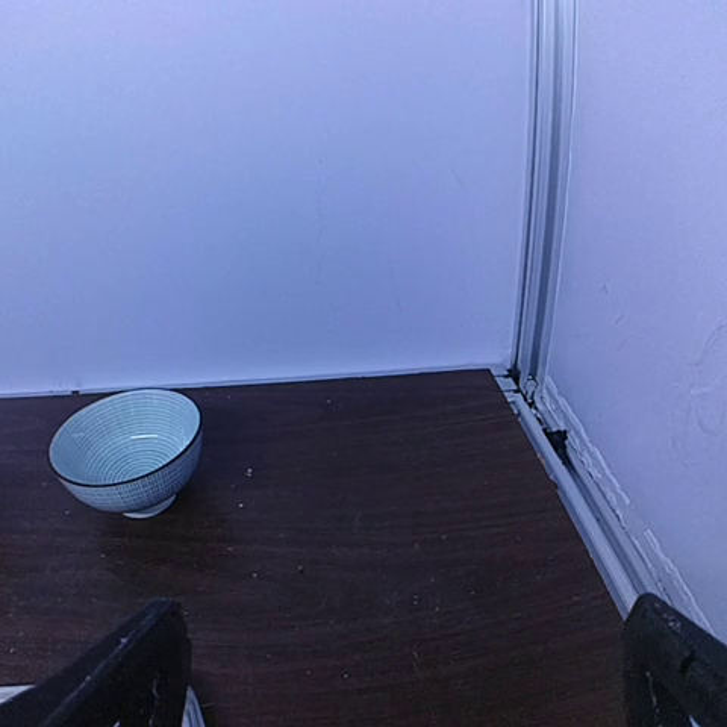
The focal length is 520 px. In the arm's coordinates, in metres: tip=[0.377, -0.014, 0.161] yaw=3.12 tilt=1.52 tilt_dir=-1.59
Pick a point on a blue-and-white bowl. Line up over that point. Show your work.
Blue-and-white bowl: at (127, 450)
Going straight down, the gripper lands: below the image
Gap right in the image ≈ -0.203 m
Gap up in the image ≈ 0.219 m
Image right, in the arm's axes = (cos(yaw), sin(yaw)) = (cos(3.12), sin(3.12)) = (-1.000, 0.022)
Image up, in the arm's axes = (-sin(yaw), cos(yaw)) = (-0.022, -1.000)
Move = gap right × image right + gap up × image up = -0.203 × (-1.000, 0.022) + 0.219 × (-0.022, -1.000) = (0.198, -0.223) m
Target = tip + move = (0.377, -0.014) + (0.198, -0.223) = (0.575, -0.237) m
Length of the move = √(0.198² + (-0.223)²) = 0.298 m
Lined up before moving (within 0.02 m)? 0.298 ≥ 0.02, so no
